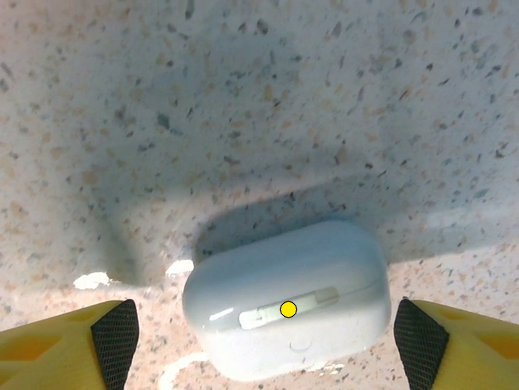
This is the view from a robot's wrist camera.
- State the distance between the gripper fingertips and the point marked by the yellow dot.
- Distance is 0.4 inches.
